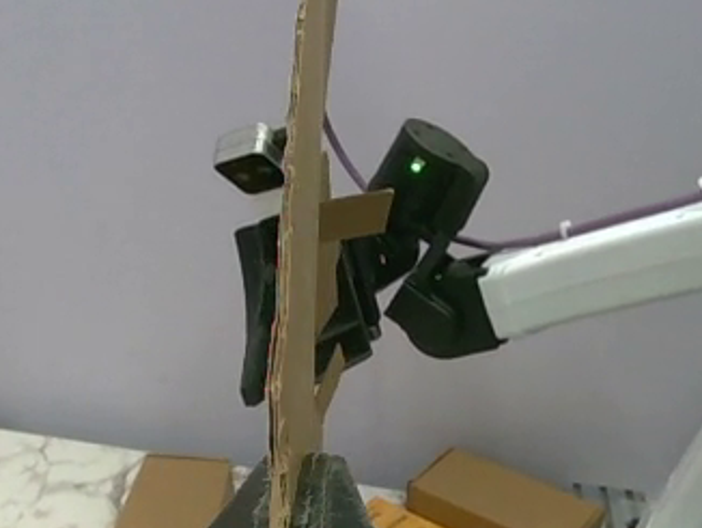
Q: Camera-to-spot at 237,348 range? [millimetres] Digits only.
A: 968
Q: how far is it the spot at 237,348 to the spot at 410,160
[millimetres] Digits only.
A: 454
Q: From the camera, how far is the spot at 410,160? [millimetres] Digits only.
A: 581
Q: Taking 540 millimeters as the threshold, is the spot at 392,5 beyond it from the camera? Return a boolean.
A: True
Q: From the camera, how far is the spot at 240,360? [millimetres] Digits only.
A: 974
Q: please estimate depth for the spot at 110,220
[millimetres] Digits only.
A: 940
